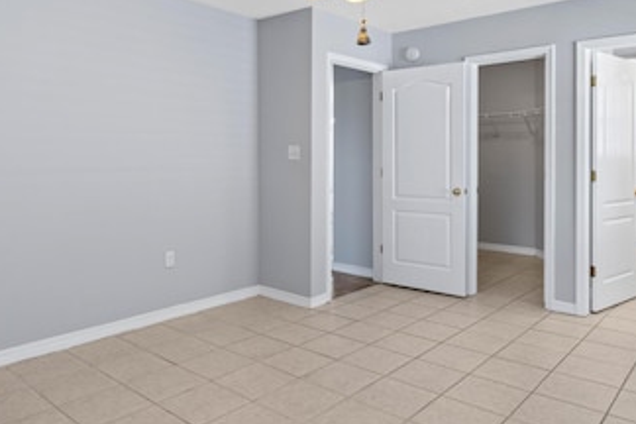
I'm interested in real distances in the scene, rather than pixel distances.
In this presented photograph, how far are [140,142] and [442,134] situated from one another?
2462mm

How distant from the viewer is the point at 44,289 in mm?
3395

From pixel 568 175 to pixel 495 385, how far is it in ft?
6.35

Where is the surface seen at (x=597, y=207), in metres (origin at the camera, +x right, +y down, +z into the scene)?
(2.11, -0.06, 4.04)

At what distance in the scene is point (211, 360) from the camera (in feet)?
10.9

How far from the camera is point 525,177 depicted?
21.7ft

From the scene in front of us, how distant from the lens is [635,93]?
170 inches

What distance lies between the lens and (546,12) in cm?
403

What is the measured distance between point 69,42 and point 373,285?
10.6ft

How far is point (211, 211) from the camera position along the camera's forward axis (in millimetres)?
4316

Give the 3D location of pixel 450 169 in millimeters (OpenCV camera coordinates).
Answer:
(1136, -381, 4550)

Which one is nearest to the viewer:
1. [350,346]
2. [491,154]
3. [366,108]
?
[350,346]

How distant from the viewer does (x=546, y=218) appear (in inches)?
166

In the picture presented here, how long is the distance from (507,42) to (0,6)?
3.62 metres

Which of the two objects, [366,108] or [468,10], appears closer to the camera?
[468,10]

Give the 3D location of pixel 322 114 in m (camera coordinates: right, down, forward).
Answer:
(0.04, -0.80, 4.27)

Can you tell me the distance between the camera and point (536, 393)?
2834mm

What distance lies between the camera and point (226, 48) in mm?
4289

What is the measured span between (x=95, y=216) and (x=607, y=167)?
3773mm

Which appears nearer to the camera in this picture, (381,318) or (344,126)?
(381,318)

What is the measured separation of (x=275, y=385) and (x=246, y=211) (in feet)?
6.29

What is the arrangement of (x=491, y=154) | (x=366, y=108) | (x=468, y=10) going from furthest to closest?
1. (x=491, y=154)
2. (x=366, y=108)
3. (x=468, y=10)

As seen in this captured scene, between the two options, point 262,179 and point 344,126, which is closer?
point 262,179
